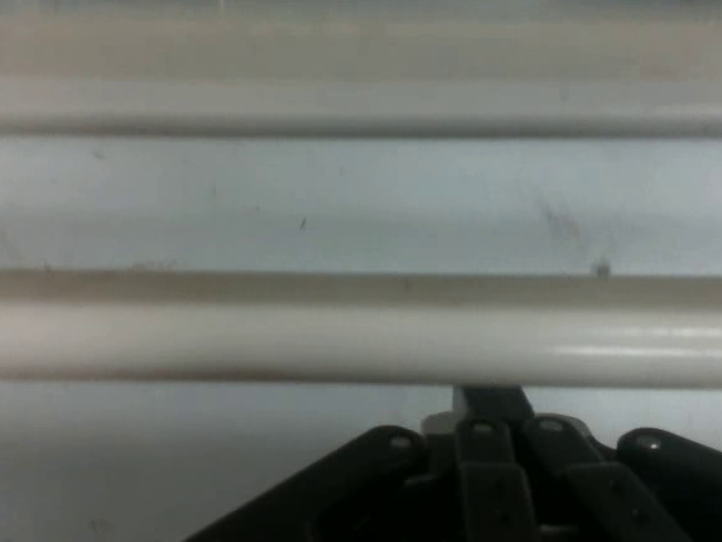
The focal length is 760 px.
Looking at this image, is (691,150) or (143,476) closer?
(143,476)

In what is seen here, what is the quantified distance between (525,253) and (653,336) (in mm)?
138

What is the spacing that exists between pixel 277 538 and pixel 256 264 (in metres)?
0.170

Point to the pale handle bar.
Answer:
[359, 344]

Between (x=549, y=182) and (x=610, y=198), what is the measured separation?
0.86 inches

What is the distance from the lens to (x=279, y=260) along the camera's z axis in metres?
0.268

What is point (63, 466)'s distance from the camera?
244 mm

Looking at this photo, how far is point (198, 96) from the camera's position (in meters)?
0.112

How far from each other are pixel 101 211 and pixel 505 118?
7.98 inches

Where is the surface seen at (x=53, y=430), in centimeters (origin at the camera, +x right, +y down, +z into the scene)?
(-9.9, 5.1, 24.8)

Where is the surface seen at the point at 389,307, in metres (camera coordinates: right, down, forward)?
(0.005, 0.006, 0.134)

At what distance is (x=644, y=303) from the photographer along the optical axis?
13.3 cm

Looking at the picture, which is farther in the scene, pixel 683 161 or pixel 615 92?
pixel 683 161

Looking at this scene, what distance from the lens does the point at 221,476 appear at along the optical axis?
242 millimetres

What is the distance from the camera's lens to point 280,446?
245 mm

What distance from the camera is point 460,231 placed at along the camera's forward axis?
27.1cm

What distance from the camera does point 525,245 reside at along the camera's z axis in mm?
269

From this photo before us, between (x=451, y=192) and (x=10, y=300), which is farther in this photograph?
(x=451, y=192)
